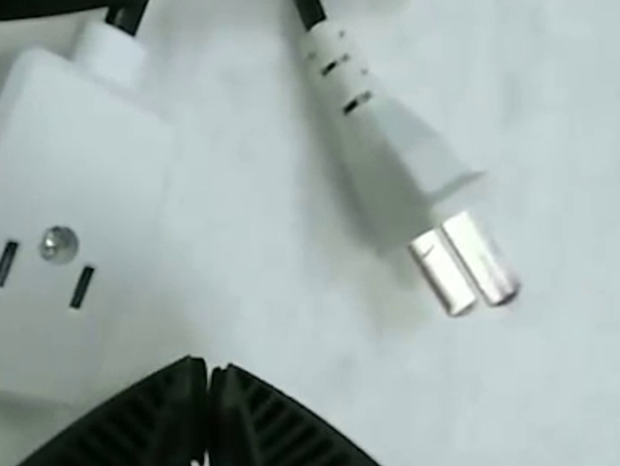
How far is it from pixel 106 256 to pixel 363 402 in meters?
0.057

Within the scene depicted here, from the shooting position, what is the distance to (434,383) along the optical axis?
138 mm

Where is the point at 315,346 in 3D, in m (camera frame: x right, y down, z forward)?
(0.001, 0.021, 0.133)

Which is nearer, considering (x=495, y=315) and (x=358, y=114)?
(x=358, y=114)

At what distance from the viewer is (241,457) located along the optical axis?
4.14 inches

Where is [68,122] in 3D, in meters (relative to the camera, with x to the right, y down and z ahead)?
(-0.034, -0.015, 0.100)

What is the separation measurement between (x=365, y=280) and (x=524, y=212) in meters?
0.032

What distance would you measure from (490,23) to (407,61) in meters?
0.016

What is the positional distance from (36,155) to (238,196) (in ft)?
0.131

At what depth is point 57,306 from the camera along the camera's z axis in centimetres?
10.4

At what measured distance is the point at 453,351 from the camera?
0.138 meters

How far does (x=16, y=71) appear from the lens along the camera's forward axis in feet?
0.318

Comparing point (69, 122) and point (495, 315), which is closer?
point (69, 122)

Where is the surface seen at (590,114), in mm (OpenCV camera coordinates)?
(51, -21, 140)

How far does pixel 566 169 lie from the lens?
0.140 meters

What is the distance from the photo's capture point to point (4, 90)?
97 mm

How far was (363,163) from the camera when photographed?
0.120 meters

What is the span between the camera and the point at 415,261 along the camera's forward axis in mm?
127

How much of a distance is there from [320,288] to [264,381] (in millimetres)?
22

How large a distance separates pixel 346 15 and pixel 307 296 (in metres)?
0.050

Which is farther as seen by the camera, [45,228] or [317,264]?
[317,264]
